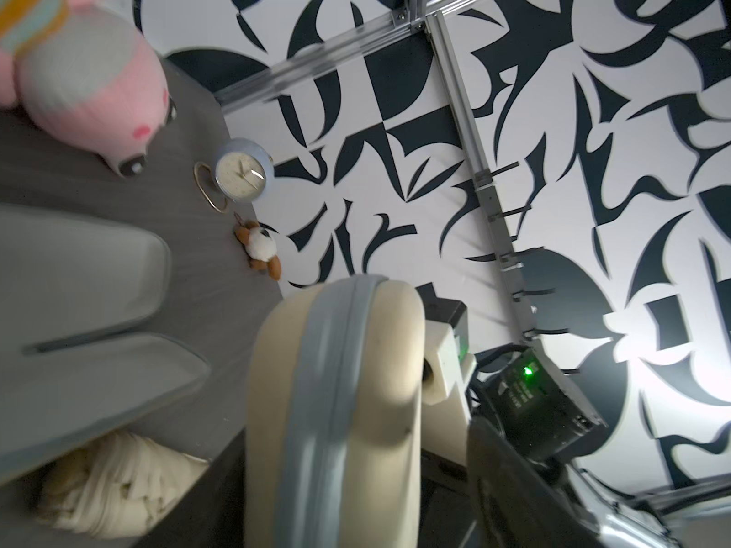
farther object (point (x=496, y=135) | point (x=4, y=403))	point (x=496, y=135)
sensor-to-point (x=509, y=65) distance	58 cm
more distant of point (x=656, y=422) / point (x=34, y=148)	point (x=656, y=422)
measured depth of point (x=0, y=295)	20 cm
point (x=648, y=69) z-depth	55 cm
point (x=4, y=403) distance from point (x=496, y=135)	71 cm
